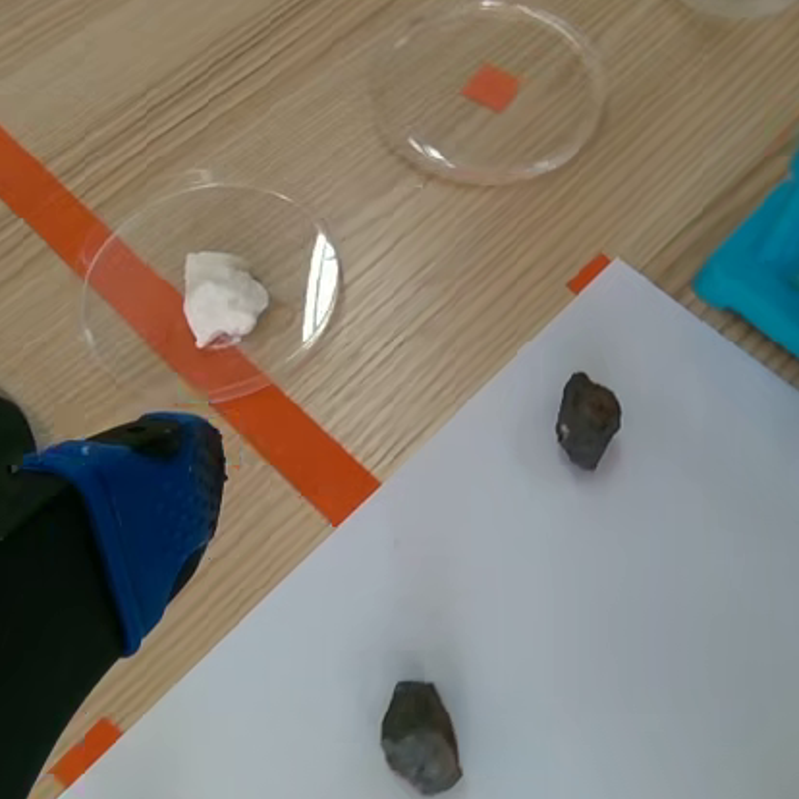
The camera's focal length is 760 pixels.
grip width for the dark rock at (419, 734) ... 1.8 cm
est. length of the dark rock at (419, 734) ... 2.9 cm
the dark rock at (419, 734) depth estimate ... 19.2 cm
